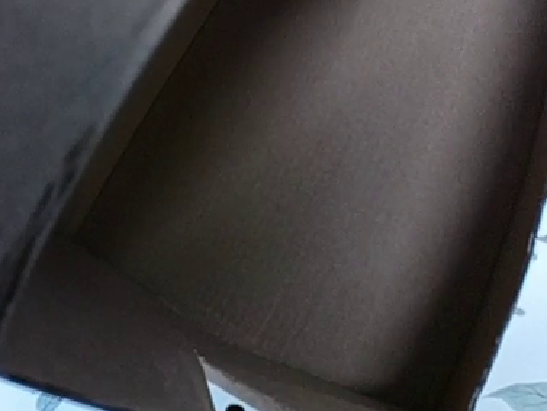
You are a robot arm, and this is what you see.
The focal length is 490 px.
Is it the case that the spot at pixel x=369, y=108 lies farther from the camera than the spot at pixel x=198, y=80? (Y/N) N
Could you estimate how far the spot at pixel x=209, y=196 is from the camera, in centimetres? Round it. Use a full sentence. Looking through the camera, the spot at pixel x=209, y=196 is about 20 centimetres away.
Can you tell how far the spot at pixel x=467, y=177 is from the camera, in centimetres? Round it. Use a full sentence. The camera is separated from the spot at pixel x=467, y=177 by 17 centimetres.
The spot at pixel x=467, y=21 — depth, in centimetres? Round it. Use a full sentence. Measured from the camera, the spot at pixel x=467, y=21 is 19 centimetres away.
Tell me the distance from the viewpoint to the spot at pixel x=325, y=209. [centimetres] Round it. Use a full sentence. From the lens, the spot at pixel x=325, y=209 is about 18 centimetres away.
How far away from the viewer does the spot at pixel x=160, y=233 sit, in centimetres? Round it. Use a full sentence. In camera coordinates, the spot at pixel x=160, y=233 has a depth of 20 centimetres.
